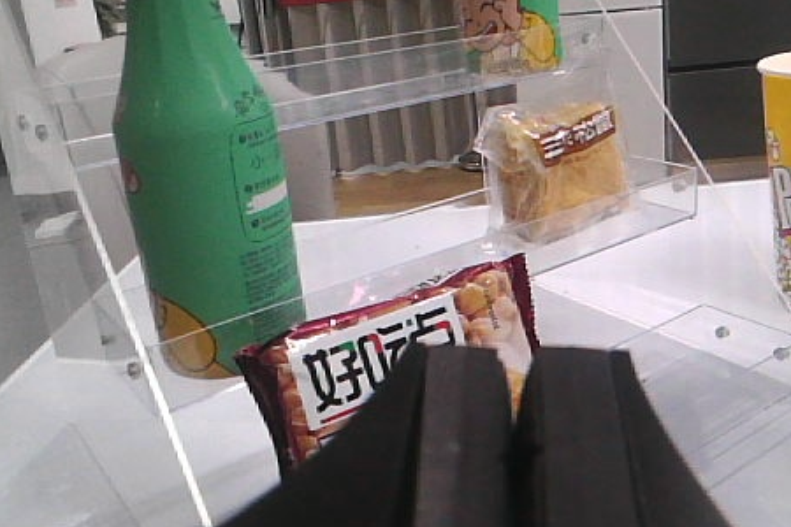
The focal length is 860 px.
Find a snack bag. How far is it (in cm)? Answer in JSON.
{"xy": [554, 150], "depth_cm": 48.3}
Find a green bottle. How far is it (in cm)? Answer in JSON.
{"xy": [203, 164], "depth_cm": 35.1}
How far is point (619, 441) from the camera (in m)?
0.09
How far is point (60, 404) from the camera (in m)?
0.59
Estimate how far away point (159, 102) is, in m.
0.35
